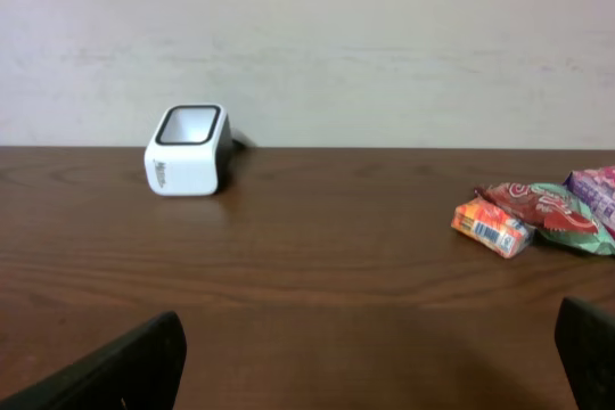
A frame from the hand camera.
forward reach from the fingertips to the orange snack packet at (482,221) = 11 inches.
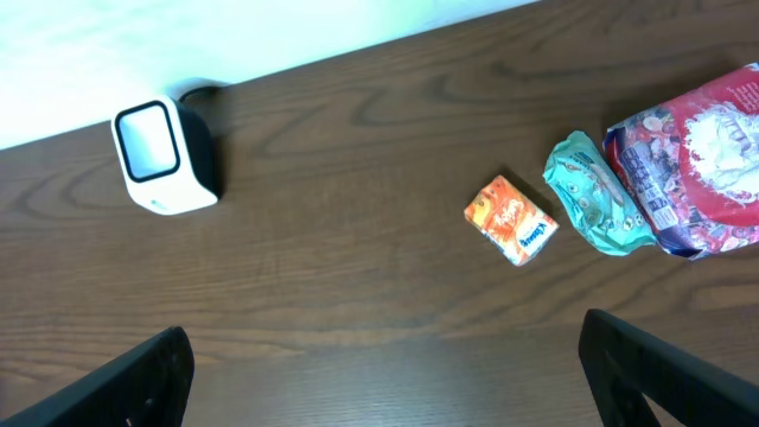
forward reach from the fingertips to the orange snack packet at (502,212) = 10 inches.
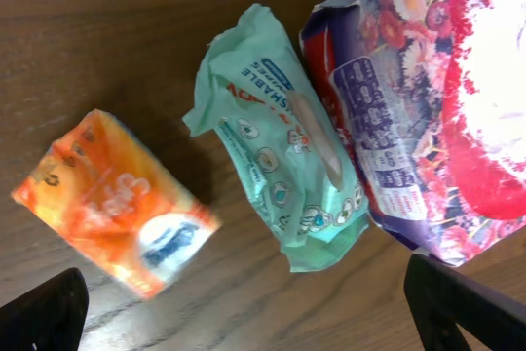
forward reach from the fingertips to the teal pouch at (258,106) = 2 inches.
